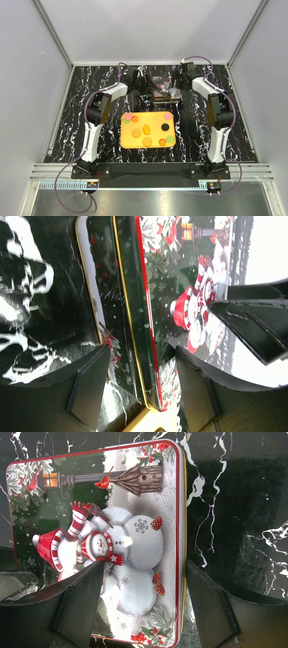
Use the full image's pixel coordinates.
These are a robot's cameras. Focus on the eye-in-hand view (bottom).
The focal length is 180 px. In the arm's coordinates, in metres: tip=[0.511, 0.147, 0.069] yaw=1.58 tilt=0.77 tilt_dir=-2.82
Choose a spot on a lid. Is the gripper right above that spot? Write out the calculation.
Lid: at (135, 535)
Spot straight below the gripper: (143, 564)
Error right in the picture ≈ -0.004 m
Error up in the picture ≈ 0.026 m
Picture right, in the arm's axes = (cos(yaw), sin(yaw)) = (cos(1.58), sin(1.58)) = (-0.009, 1.000)
Picture up, in the arm's axes = (-sin(yaw), cos(yaw)) = (-1.000, -0.009)
Move = error right × picture right + error up × picture up = -0.004 × (-0.009, 1.000) + 0.026 × (-1.000, -0.009) = (-0.026, -0.004) m
New position = tip + move = (0.511, 0.147) + (-0.026, -0.004) = (0.485, 0.143) m
Length of the move = √((-0.026)² + (-0.004)²) = 0.026 m
Lined up (within 0.02 m)? 0.026 ≥ 0.02, so no
